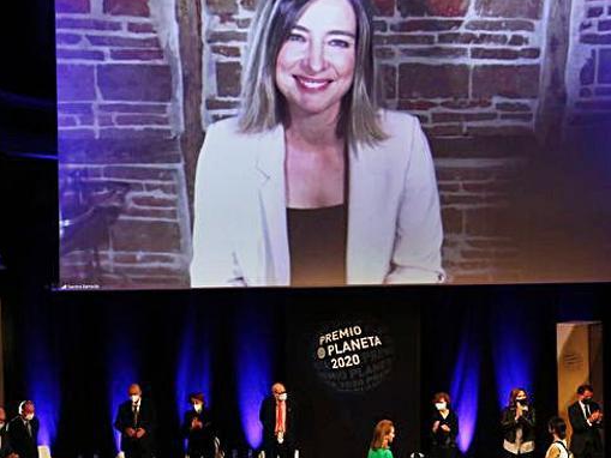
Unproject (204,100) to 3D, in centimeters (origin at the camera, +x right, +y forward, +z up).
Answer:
(-95, 1173, 121)

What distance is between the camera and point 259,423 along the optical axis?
13.2 metres

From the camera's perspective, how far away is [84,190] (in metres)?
11.7

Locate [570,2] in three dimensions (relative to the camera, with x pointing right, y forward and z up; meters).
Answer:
(2.53, 11.88, 2.16)

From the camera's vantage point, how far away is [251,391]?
13228 mm

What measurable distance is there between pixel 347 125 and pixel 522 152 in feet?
5.59

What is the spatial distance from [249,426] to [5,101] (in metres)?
4.28

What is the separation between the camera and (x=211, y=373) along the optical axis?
1322cm

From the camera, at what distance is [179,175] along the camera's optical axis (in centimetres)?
1178

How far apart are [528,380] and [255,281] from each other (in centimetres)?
359

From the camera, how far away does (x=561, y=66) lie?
11930mm

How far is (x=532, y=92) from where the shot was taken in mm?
11915

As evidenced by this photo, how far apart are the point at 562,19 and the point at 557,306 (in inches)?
131

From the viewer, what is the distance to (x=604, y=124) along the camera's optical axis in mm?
12002

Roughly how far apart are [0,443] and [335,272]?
342 cm

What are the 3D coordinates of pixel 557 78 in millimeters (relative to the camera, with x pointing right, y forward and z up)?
(2412, 11930, 1442)

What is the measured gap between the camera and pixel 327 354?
1282 cm

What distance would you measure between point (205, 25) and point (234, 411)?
13.6 ft
